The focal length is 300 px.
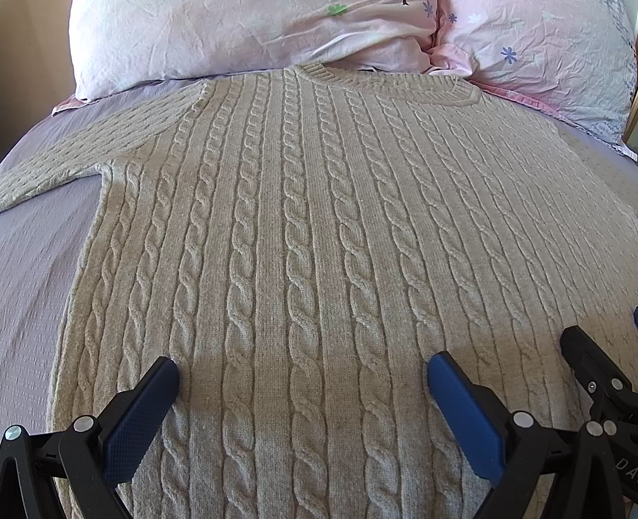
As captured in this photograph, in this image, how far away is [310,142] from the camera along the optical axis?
197 millimetres

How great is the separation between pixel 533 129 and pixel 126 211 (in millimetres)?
393

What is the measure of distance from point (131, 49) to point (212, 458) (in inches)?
16.65

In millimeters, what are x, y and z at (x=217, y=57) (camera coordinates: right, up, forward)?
(-116, 241, 282)

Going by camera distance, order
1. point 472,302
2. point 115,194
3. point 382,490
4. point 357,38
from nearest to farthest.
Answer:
point 382,490 → point 472,302 → point 115,194 → point 357,38

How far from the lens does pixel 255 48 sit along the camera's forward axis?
28.2cm

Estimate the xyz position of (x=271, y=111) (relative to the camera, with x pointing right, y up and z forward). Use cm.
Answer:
(-3.8, 12.4, 22.8)

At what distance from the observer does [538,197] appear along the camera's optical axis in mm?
179

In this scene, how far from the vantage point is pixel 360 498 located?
7.9cm

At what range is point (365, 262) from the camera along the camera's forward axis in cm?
13.7

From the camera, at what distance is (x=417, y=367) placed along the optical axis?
0.356ft

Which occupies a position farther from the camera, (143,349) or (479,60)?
(479,60)

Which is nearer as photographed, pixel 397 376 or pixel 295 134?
pixel 397 376

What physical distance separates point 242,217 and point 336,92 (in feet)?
0.607

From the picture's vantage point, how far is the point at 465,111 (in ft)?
0.836

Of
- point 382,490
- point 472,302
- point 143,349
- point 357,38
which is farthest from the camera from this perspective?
point 357,38

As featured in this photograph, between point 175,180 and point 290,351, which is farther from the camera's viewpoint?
point 175,180

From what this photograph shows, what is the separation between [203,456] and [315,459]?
0.132 feet

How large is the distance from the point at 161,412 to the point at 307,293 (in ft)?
0.248

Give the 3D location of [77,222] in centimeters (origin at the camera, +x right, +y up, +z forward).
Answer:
(-16.8, 2.9, 15.9)

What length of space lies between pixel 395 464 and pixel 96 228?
7.49 inches

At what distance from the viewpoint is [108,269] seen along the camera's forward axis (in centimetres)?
12.6

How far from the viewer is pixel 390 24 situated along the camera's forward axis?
0.885 ft
